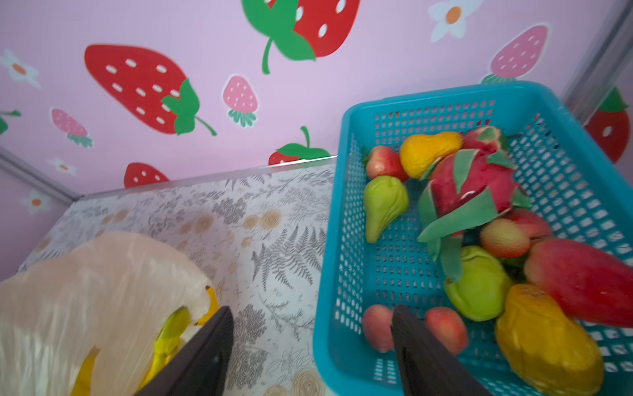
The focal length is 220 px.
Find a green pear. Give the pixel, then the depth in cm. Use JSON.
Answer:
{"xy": [383, 202], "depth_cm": 30.0}

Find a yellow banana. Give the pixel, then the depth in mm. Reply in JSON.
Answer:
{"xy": [171, 329], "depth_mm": 241}

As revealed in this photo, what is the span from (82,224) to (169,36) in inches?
20.21

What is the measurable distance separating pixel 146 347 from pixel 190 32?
0.398 m

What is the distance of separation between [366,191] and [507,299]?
0.592 ft

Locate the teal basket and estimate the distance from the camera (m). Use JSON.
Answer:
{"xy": [329, 274], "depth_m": 0.215}

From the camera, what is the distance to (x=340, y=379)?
0.167 meters

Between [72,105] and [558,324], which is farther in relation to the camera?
[72,105]

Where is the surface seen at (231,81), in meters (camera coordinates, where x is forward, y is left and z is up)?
(0.389, 0.142, 0.183)

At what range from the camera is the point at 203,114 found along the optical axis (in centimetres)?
44.3

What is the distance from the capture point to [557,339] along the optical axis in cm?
17.3

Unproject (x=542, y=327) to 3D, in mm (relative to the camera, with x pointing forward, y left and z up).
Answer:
(178, -185, -102)

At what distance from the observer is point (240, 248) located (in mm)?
391

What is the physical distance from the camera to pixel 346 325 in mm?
223

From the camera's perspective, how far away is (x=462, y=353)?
234mm

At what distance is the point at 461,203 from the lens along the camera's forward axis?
0.248 m

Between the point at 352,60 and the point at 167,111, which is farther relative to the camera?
the point at 167,111

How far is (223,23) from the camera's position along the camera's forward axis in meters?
0.327

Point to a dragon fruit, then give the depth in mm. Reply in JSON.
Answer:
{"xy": [472, 181], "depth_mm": 246}

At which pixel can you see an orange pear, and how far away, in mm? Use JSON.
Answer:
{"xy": [424, 151], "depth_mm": 321}

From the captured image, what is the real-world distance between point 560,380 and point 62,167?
3.199 feet

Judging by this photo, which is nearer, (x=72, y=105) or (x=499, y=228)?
(x=499, y=228)
